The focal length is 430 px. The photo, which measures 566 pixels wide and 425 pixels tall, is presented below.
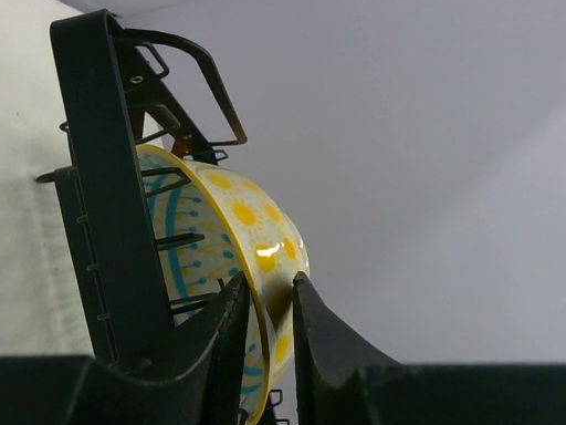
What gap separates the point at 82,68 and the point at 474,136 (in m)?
0.81

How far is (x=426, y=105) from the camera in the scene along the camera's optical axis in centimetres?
79.5

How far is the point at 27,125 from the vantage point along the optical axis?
31.7 centimetres

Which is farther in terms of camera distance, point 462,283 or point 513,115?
point 462,283

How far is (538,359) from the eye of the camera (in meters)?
0.97

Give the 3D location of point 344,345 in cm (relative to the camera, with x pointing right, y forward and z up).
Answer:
(1.2, 8.0, -2.5)

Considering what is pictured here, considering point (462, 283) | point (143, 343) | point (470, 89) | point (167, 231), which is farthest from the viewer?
point (462, 283)

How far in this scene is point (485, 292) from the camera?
35.79 inches

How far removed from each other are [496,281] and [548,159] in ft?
0.88

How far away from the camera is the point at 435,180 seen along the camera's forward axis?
2.741 feet

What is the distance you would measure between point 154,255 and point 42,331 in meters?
0.19

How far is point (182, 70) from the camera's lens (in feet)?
2.48

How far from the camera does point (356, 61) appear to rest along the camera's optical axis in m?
0.77

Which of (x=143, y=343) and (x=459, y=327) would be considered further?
(x=459, y=327)

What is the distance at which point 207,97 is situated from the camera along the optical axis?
77.2cm

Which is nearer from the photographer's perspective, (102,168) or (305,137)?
(102,168)

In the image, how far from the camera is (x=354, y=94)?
0.78 meters

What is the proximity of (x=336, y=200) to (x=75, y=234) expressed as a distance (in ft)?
1.97

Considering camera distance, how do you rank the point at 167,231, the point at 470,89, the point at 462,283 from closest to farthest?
the point at 167,231 < the point at 470,89 < the point at 462,283

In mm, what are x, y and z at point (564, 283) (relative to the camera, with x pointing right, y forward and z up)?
(614, 915, -155)

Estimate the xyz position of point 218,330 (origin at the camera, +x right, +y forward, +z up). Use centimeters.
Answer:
(-1.4, 9.0, -2.5)

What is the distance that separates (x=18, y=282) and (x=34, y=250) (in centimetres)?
3.1

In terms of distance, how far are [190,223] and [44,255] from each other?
16.0 cm
